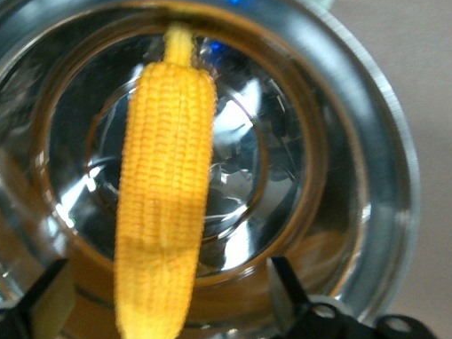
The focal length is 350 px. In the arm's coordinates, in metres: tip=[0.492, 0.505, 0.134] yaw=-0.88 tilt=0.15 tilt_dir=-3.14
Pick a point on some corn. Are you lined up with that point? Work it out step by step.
Corn: pixel (165, 199)
Spot straight below the gripper: (179, 236)
Offset right in the picture ≈ -0.007 m
Offset up in the picture ≈ 0.021 m
Picture right, in the arm's axes = (cos(yaw), sin(yaw)) = (cos(-0.88), sin(-0.88)) = (0.637, -0.771)
Picture up, in the arm's axes = (-sin(yaw), cos(yaw)) = (0.771, 0.637)
Move = offset right × picture right + offset up × picture up = -0.007 × (0.637, -0.771) + 0.021 × (0.771, 0.637) = (0.012, 0.019) m
New position = tip + move = (0.492, 0.505) + (0.012, 0.019) = (0.504, 0.524) m
Distance to move = √(0.012² + 0.019²) = 0.022 m
Lined up (within 0.02 m)? 0.022 ≥ 0.02, so no
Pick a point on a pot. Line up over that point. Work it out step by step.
Pot: pixel (392, 162)
Spot straight below the gripper: (179, 236)
Offset right in the picture ≈ 0.107 m
Offset up in the picture ≈ 0.044 m
Picture right, in the arm's axes = (cos(yaw), sin(yaw)) = (cos(-0.88), sin(-0.88)) = (0.637, -0.771)
Picture up, in the arm's axes = (-sin(yaw), cos(yaw)) = (0.771, 0.637)
Move = offset right × picture right + offset up × picture up = 0.107 × (0.637, -0.771) + 0.044 × (0.771, 0.637) = (0.102, -0.054) m
New position = tip + move = (0.492, 0.505) + (0.102, -0.054) = (0.594, 0.451) m
Distance to move = √(0.102² + (-0.054)²) = 0.115 m
Lined up before the move (within 0.02 m)? 0.115 ≥ 0.02, so no
